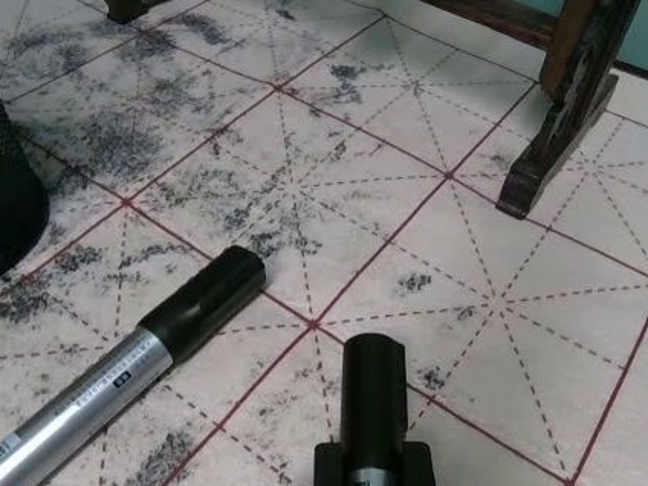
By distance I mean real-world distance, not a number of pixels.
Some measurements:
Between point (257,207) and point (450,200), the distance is 8.3 centimeters.
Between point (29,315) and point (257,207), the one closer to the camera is point (29,315).
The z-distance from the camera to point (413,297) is 22.7 centimeters.
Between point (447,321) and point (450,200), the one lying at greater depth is point (450,200).
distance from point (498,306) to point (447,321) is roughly 2.2 centimeters
